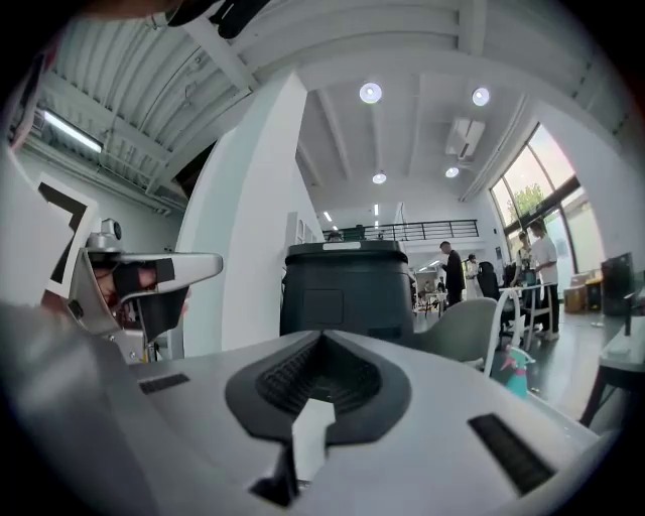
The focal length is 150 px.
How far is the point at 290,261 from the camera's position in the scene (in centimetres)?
60.7

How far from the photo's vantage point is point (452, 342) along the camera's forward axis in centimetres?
46.0

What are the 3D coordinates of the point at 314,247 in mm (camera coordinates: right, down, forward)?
(-25, -29, 525)

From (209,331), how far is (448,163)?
22.836 feet

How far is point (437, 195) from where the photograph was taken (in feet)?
15.33

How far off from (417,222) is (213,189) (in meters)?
6.15

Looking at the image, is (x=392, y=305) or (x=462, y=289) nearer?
(x=392, y=305)

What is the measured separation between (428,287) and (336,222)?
469.7 centimetres

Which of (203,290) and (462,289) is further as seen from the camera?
(462,289)

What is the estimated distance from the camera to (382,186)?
17.650 feet

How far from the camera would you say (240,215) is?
36.0 centimetres

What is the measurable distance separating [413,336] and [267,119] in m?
0.98

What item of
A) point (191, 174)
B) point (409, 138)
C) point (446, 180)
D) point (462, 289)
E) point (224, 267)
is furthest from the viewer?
point (446, 180)

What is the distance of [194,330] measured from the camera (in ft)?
1.01

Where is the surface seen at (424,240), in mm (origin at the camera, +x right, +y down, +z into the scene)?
(3655, -553, 4799)

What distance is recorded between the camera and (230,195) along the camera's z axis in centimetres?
37.5

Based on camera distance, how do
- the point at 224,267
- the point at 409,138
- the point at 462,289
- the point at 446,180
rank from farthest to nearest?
the point at 446,180 → the point at 409,138 → the point at 462,289 → the point at 224,267

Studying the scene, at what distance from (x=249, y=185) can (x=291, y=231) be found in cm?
150.8

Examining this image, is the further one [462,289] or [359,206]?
[359,206]

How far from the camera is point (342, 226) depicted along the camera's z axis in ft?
21.49

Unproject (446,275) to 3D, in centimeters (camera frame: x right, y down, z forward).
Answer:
(217.4, 34.5, 220.0)

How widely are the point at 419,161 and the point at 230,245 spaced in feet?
20.60

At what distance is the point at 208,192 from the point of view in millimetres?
429
